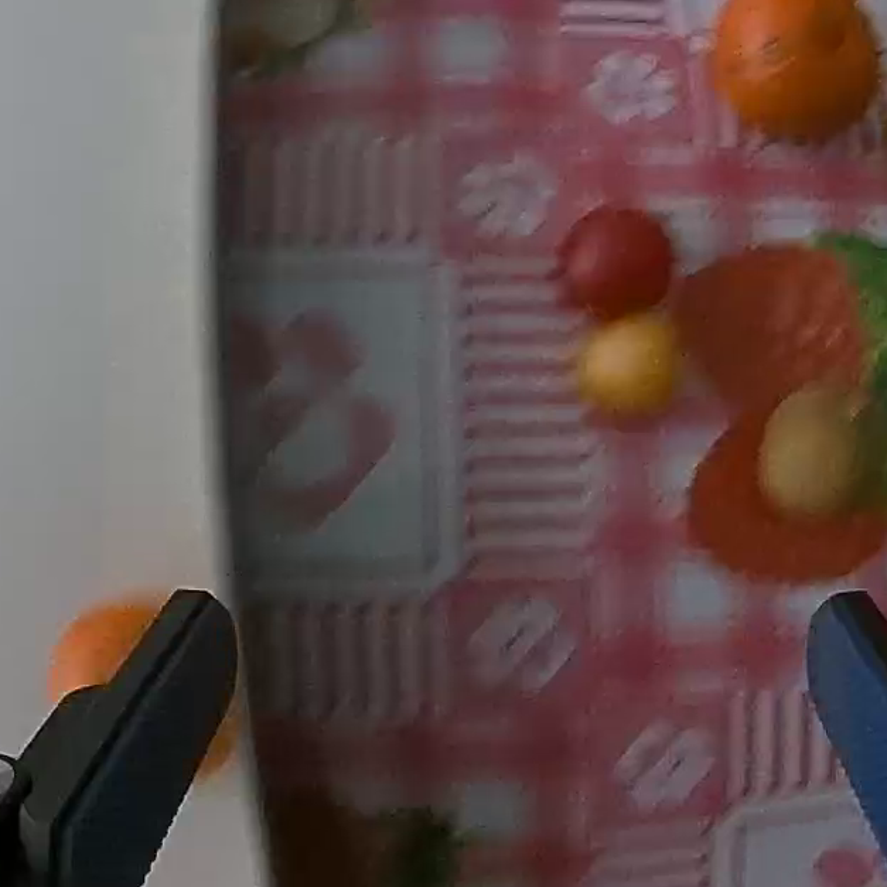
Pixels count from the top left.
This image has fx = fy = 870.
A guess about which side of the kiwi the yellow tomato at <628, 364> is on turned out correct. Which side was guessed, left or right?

Left

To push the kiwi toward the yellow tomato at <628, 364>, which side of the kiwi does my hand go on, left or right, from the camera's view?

Right

